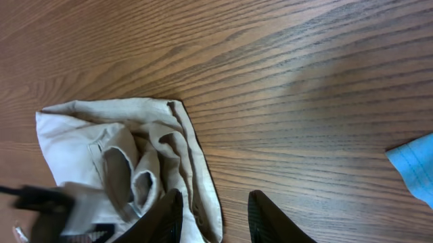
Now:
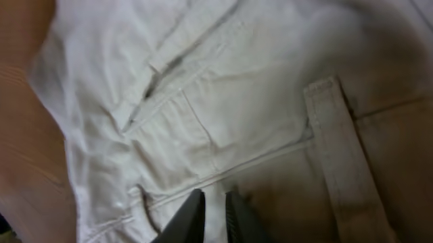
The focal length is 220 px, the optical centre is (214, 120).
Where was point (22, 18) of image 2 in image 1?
[19, 110]
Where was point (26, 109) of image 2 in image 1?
[38, 166]
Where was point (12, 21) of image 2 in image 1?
[12, 112]
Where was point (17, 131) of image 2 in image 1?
[35, 183]
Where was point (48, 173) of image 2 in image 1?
hidden
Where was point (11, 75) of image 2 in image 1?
[20, 146]
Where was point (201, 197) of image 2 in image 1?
on the gripper
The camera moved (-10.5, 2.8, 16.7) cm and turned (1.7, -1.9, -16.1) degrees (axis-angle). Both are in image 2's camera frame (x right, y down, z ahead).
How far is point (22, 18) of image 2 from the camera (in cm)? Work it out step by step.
Match in image 1: (19, 110)
Lens distortion: small
With the camera's turn undone = (19, 110) rotated by (-1.7, 1.9, 16.1) degrees = (41, 66)
Shift in y = 66 - 18 = 48 px
Pixels from centre = 66 - 120 = -54 px
Depth = (focal length * move down - pixels from centre * move ahead) / shift = (220 * 2.8 - (-54) * 16.7) / 48 = (616 - (-901.8)) / 48 = 1517.8 / 48 = 31.6 cm
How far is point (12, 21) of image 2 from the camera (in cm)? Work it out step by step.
Match in image 1: (12, 112)
Lens distortion: small
With the camera's turn undone = (12, 112) rotated by (-1.7, 1.9, 16.1) degrees = (35, 66)
Shift in y = 66 - 21 = 45 px
Pixels from centre = 66 - 120 = -54 px
Depth = (focal length * move down - pixels from centre * move ahead) / shift = (220 * 2.8 - (-54) * 16.7) / 45 = (616 - (-901.8)) / 45 = 1517.8 / 45 = 33.7 cm
